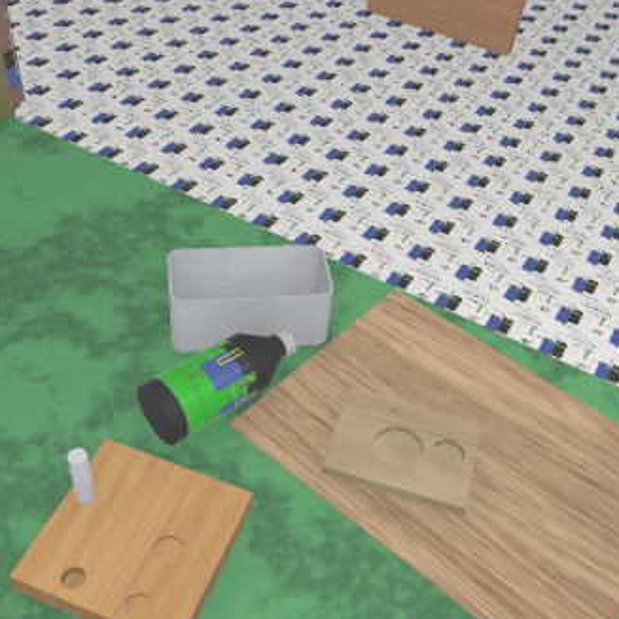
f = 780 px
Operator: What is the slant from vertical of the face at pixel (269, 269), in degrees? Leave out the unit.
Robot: 0
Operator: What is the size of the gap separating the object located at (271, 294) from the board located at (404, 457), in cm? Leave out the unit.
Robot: 8
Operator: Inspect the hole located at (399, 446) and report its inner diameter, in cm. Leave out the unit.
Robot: 5
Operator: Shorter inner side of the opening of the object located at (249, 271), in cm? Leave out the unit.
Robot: 8
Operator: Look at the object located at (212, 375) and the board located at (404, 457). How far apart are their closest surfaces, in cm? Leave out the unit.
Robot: 7
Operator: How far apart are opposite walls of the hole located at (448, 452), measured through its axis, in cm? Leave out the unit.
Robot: 3
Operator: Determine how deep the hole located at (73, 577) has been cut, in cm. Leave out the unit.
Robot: 1
